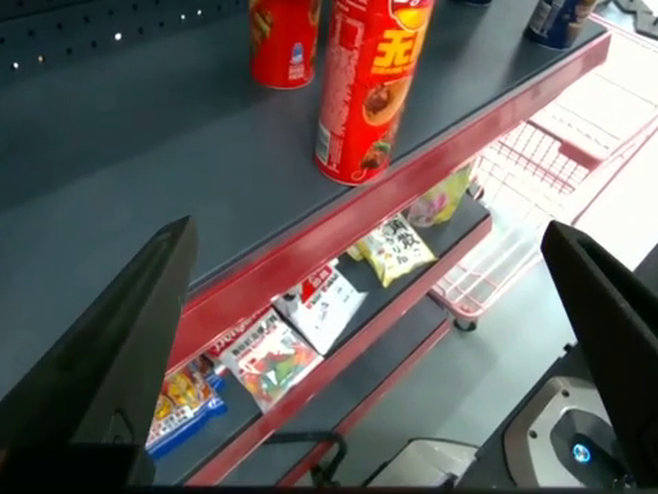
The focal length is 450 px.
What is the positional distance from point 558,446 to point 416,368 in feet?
3.19

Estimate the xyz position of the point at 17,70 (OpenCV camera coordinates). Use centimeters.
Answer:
(-28.7, -16.2, 41.9)

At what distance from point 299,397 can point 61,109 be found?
512mm

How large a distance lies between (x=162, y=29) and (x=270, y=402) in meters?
0.51

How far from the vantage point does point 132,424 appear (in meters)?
0.09

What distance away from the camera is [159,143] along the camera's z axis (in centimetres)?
39.3

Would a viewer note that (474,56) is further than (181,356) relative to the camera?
Yes

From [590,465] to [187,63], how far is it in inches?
21.41

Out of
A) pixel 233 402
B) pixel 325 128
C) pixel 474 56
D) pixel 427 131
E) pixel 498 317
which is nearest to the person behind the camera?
pixel 325 128

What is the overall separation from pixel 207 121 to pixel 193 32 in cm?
15.7

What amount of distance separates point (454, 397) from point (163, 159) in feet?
3.90

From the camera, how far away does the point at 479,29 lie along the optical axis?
59.4 cm

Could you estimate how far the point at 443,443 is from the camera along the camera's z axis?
998 mm

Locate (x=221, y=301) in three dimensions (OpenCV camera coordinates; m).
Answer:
(-0.075, 0.038, 0.315)

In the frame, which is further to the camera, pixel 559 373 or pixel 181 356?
pixel 559 373

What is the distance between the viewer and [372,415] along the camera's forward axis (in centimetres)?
123.7

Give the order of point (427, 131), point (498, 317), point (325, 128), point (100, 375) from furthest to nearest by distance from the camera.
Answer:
point (498, 317), point (427, 131), point (325, 128), point (100, 375)

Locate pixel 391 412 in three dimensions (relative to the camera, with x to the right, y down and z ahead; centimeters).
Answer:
(17.7, 46.9, 125.6)

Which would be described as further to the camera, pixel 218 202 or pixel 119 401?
pixel 218 202

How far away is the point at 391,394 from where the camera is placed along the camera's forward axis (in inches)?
50.50

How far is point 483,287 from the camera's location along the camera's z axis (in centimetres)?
146.9

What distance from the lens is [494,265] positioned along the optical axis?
153.9 cm

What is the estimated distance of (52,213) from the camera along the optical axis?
1.102 feet
